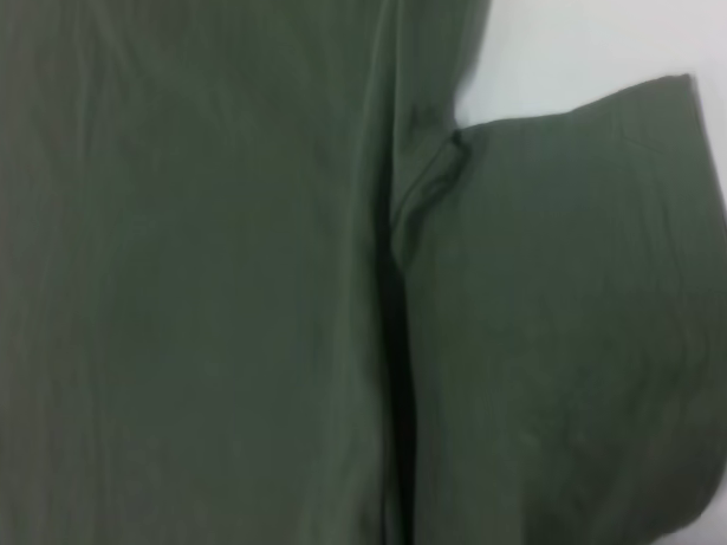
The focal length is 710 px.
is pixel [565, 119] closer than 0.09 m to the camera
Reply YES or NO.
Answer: NO.
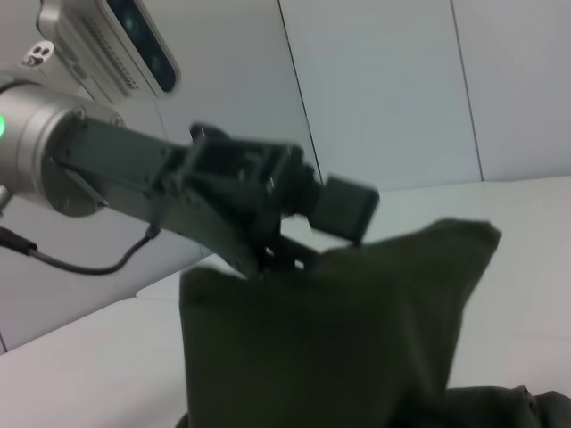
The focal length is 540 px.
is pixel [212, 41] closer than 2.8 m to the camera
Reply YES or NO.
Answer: YES.
